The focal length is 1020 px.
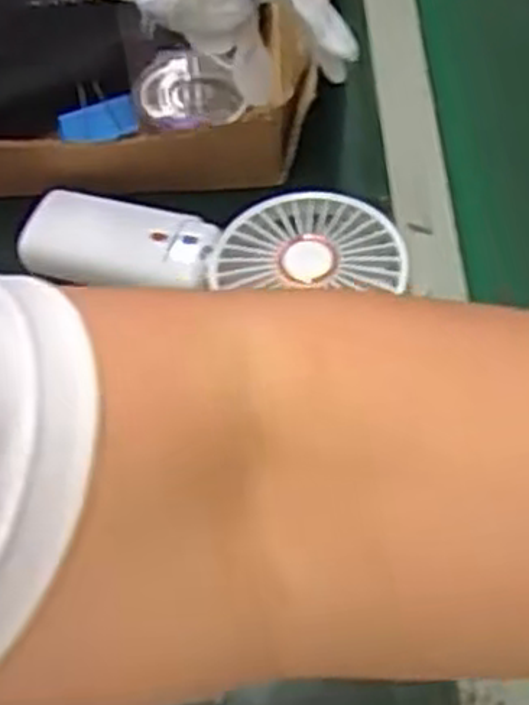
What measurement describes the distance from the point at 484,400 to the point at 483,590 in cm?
4.2

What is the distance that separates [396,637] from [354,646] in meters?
0.01

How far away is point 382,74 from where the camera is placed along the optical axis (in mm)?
560

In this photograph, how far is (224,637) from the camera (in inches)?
9.45

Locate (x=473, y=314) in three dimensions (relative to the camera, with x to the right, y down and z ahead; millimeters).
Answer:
(52, -10, 254)

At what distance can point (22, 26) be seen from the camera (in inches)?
20.39

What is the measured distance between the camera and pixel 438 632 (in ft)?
0.79

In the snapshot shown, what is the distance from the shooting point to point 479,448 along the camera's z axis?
0.753 feet

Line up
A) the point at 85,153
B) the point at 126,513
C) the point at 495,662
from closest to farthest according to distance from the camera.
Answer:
the point at 126,513 → the point at 495,662 → the point at 85,153

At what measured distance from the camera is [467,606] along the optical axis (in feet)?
0.77

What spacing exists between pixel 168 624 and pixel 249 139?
302 millimetres

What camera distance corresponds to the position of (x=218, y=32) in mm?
434

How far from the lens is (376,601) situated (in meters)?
0.24

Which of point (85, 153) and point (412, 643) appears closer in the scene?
point (412, 643)

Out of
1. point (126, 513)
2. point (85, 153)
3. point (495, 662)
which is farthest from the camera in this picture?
point (85, 153)

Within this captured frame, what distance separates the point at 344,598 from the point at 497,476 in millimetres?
44

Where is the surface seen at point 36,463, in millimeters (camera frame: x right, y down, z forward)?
(-45, 21, 204)

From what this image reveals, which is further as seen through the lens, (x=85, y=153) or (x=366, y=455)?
(x=85, y=153)

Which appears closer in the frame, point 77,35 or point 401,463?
point 401,463

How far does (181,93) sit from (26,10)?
0.10 meters

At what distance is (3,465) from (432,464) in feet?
0.30

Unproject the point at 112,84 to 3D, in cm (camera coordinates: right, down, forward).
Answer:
(-8.0, -14.0, 52.3)

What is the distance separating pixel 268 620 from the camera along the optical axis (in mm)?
238
